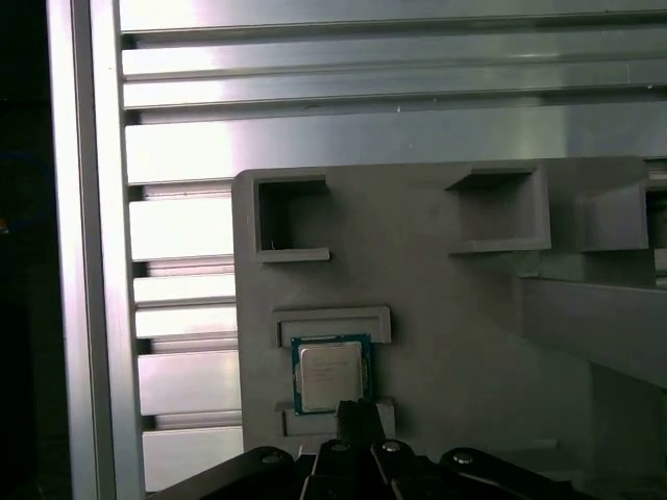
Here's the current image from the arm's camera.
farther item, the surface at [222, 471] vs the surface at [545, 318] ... surface at [545, 318]
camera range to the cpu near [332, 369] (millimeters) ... 194
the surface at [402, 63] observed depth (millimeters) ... 218
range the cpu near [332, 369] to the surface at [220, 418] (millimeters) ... 69
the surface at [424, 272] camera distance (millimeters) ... 209
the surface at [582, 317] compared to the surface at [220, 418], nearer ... surface at [582, 317]
